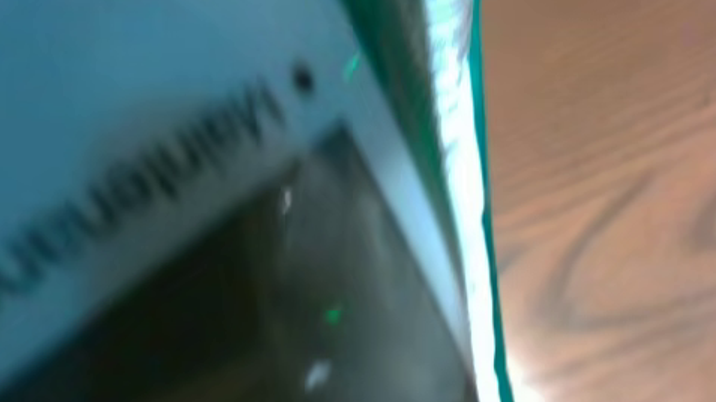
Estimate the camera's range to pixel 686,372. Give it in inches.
Around 10.9 inches.
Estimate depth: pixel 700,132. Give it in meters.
Around 0.275 meters.
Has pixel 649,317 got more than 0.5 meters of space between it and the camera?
No.
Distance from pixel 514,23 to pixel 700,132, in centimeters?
Around 12.5 centimeters.
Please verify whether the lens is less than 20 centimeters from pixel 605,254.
No.
